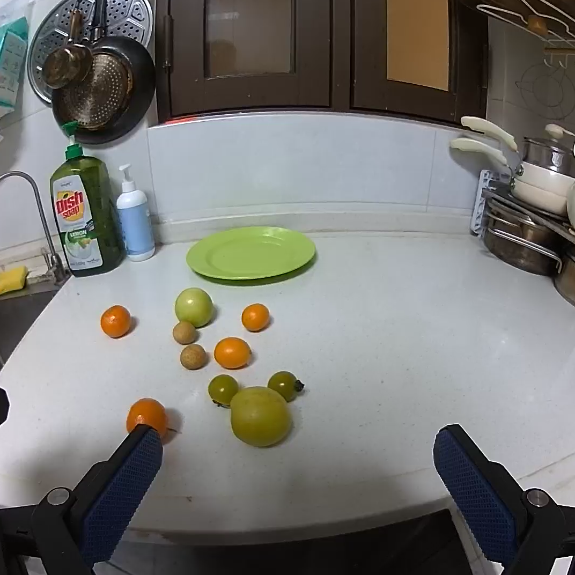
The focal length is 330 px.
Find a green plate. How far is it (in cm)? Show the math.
Position in the image: (241, 252)
Endpoints: (186, 259), (314, 246)
Apparent size = √((314 − 186)² + (259 − 246)²) = 129 px
True size ≈ 22.0 cm
Distance from the camera = focal length × true size ÷ apparent size = 330 × 22.0 ÷ 129 = 56.3 cm
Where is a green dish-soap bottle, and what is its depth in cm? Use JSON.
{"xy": [86, 216], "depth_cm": 46.9}
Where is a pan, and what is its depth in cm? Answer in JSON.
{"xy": [110, 102], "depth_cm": 42.3}
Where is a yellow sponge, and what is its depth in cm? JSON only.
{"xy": [14, 281], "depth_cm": 52.9}
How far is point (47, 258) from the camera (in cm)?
49.9
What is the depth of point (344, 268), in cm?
53.4
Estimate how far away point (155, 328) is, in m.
0.40
